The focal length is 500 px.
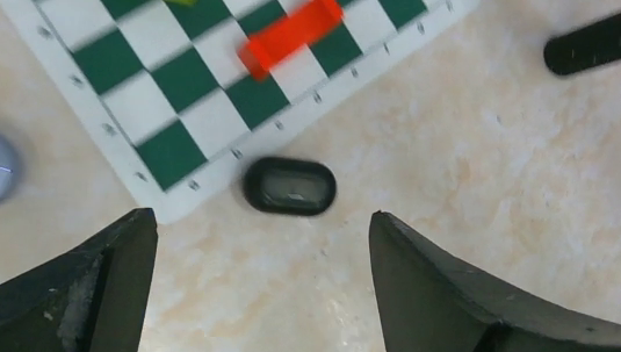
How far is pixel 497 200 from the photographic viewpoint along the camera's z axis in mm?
428

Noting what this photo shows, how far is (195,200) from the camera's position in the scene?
13.16 inches

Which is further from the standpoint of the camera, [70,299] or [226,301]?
[226,301]

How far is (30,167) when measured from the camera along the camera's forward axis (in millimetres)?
297

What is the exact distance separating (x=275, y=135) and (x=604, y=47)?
27.1 centimetres

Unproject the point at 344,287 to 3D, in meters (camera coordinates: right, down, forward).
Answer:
(0.023, 0.081, 0.371)

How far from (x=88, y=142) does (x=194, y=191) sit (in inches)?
2.98

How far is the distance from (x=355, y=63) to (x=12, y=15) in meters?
0.242

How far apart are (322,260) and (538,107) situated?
23.9 cm

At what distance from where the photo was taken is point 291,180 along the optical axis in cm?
33.4

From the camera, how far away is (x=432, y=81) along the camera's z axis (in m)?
0.414

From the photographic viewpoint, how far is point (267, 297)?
34.9 cm

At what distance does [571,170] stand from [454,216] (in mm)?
129

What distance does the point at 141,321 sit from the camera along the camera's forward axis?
12.8 cm

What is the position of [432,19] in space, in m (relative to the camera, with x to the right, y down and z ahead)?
(0.099, -0.128, 0.418)

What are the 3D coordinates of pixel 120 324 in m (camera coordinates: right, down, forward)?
(-0.043, 0.033, 0.110)

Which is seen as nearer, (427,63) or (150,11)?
(150,11)

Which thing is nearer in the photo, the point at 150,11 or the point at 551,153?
the point at 150,11

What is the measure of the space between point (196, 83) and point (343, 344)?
0.212 meters

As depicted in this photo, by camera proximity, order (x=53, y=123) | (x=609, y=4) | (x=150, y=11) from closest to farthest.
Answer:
(x=53, y=123)
(x=150, y=11)
(x=609, y=4)

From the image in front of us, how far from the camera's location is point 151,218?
13.9cm

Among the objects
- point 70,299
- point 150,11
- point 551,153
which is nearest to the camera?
point 70,299

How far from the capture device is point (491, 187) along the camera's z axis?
42.7 centimetres
